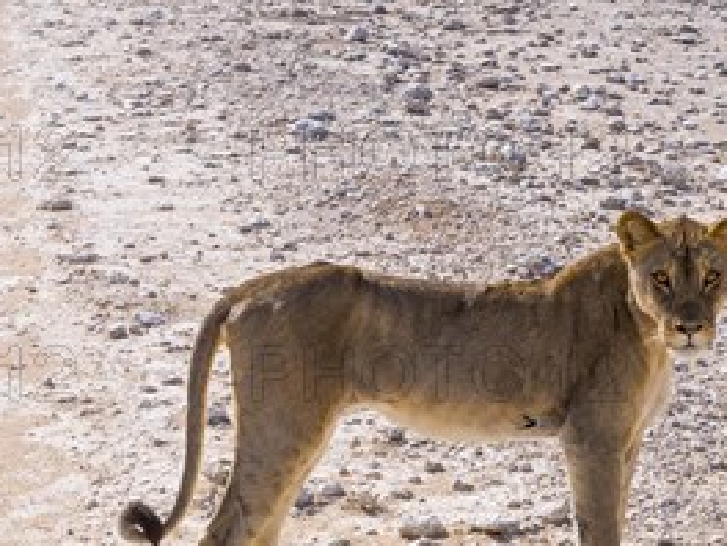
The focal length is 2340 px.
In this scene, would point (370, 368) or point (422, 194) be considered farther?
point (422, 194)

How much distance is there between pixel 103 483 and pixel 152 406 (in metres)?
0.89

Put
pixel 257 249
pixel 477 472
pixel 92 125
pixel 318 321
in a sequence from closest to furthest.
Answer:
pixel 318 321 → pixel 477 472 → pixel 257 249 → pixel 92 125

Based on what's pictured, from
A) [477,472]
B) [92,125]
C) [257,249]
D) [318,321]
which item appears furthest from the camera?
[92,125]

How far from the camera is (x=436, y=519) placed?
9335 millimetres

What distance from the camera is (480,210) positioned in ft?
46.8

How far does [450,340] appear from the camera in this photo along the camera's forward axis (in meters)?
8.22

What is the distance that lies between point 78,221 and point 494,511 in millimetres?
5715

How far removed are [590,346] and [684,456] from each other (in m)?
1.93

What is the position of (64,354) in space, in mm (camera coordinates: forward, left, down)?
(11984, 1510, 412)

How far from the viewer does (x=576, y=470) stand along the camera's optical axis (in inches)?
323

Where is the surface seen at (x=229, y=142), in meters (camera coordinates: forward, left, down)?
(16.52, 0.93, -0.92)

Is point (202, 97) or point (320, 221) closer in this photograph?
point (320, 221)

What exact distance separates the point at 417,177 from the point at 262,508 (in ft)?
23.6

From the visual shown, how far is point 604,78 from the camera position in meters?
18.5

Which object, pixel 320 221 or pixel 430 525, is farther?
pixel 320 221

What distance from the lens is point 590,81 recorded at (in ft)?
60.8

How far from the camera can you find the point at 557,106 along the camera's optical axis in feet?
57.4

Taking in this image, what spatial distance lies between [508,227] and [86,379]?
3.30 m

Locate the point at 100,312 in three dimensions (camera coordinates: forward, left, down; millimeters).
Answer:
(12613, 1399, 214)

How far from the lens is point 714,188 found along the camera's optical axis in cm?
1493

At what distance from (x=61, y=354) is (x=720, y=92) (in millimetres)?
7579

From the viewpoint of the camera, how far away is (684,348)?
7803mm
